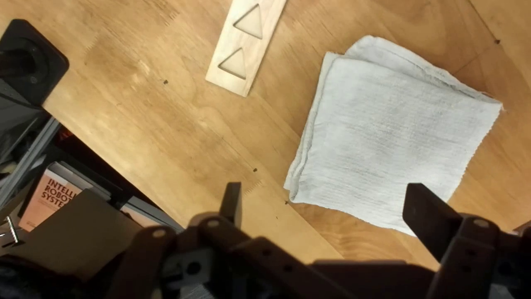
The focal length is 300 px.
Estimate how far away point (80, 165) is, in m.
0.841
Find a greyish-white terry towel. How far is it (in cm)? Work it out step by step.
Location: (399, 123)
Endpoints: (368, 222), (420, 57)
Span in pixels = √((420 − 368)² + (222 − 57)²) = 173 px
True span ≈ 21.0 cm
Depth = focal length × true span ÷ span in pixels = 300 × 21.0 ÷ 173 = 36.4 cm
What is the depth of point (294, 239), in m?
0.447
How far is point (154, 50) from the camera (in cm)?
37.0
